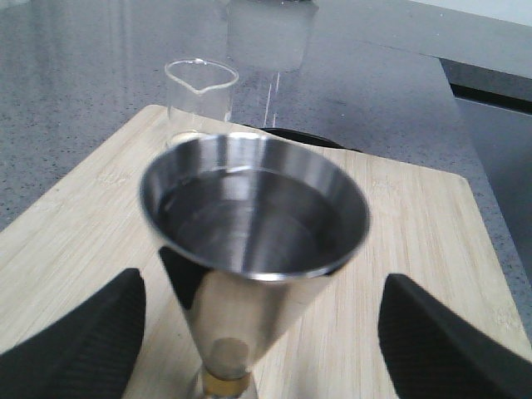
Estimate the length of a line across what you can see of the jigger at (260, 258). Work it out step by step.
True size: about 3.9 cm
Endpoints: (170, 281), (366, 232)
Size in pixels = sqrt((366 - 170)^2 + (281 - 232)^2) = 202 px
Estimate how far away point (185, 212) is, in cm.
9.4
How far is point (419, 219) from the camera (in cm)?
28.4
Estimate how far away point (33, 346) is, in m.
0.073
